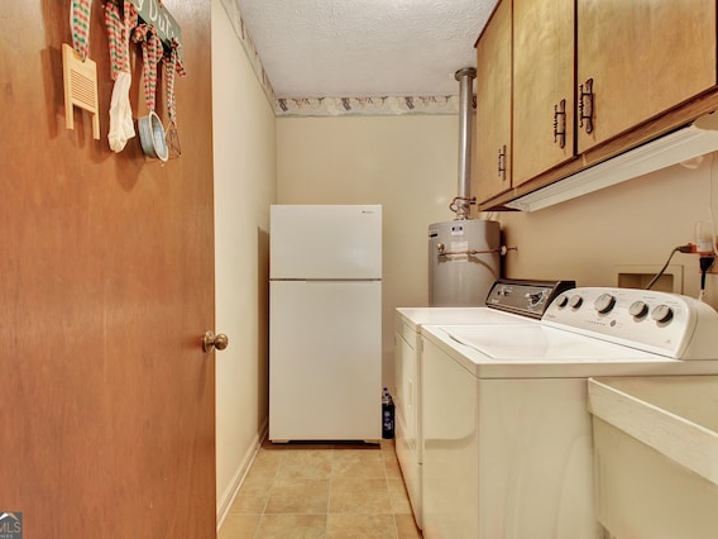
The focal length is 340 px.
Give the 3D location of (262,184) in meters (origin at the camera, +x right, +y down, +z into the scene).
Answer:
(-0.70, -0.61, 2.44)

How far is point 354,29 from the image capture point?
6.73ft

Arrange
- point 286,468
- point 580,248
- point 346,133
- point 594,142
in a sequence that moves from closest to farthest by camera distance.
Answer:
point 594,142
point 580,248
point 286,468
point 346,133

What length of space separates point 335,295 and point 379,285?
0.31 meters

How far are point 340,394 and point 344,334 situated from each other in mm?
396

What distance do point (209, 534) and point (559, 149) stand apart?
168 cm

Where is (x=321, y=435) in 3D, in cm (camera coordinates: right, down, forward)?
(-26, 111, 228)

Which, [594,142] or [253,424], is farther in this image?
[253,424]

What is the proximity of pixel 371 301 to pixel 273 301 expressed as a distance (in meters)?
0.66

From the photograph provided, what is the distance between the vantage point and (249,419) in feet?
6.96

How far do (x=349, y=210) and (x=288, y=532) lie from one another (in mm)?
1796

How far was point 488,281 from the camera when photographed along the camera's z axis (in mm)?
2293

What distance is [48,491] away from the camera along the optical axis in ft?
1.54

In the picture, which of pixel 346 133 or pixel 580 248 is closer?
pixel 580 248

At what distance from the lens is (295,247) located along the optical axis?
231 centimetres

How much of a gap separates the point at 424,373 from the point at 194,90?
1246mm

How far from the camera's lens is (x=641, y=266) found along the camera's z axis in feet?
4.14

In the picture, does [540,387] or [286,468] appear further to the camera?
[286,468]

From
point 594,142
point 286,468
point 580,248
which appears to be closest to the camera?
point 594,142

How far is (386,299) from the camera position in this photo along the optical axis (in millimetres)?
2921

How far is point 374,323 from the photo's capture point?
2.33m

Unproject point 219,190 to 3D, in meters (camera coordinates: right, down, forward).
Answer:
(-0.68, -0.38, 1.63)

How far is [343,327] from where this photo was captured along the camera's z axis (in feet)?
7.62
